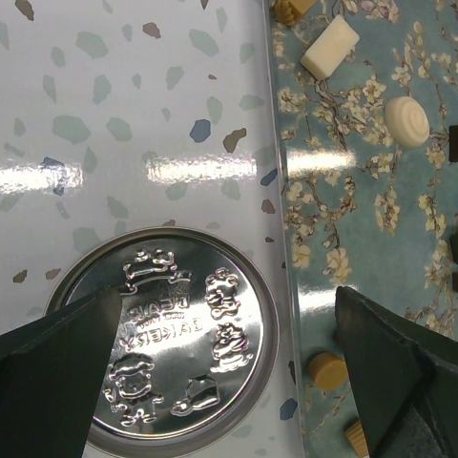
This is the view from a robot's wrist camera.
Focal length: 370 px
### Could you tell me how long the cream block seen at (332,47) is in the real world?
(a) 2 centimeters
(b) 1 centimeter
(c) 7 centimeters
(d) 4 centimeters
(d)

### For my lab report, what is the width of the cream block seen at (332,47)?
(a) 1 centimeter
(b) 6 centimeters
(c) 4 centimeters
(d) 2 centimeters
(d)

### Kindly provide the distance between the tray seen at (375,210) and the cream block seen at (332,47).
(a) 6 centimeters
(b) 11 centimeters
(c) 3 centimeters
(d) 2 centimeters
(b)

